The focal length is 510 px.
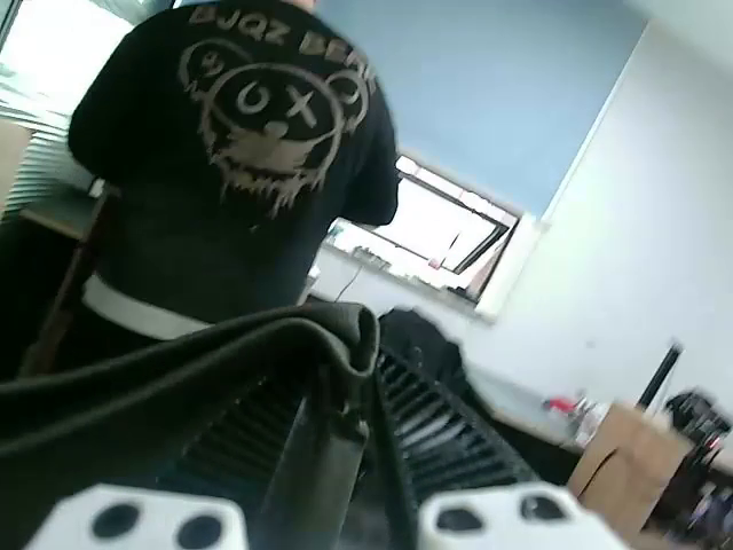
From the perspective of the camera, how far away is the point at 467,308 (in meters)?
2.37

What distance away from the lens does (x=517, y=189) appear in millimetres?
2275

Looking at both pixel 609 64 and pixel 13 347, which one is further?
pixel 609 64

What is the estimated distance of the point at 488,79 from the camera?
2.17 m

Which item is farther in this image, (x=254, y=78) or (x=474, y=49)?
(x=474, y=49)

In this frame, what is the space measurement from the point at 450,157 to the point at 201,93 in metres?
1.58

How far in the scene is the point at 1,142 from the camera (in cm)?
136.2

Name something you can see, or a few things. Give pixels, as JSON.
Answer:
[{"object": "shirt", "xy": [173, 378]}]

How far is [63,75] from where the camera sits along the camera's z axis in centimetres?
148.3

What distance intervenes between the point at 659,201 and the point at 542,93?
2.507 feet

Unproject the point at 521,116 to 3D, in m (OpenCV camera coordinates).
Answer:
(0.614, -0.682, 2.220)

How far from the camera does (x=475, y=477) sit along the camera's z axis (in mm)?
86

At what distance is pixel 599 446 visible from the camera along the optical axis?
182.5 cm

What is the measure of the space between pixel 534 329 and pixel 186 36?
6.695 ft

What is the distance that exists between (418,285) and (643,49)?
143.2 centimetres

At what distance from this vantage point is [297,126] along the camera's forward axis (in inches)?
30.48

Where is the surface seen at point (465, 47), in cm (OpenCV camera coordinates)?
(36.0, -94.1, 214.0)
